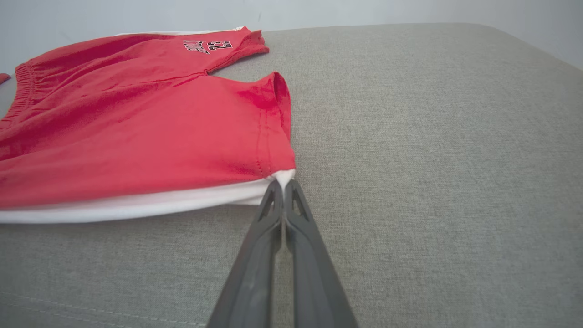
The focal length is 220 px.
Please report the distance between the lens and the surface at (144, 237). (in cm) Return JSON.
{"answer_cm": 15.0}
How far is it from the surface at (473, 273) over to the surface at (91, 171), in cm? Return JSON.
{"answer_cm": 26.2}
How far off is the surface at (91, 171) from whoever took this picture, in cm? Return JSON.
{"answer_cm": 16.4}
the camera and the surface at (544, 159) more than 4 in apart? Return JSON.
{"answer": true}
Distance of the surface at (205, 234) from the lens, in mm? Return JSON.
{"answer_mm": 147}
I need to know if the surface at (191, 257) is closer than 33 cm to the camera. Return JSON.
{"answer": true}
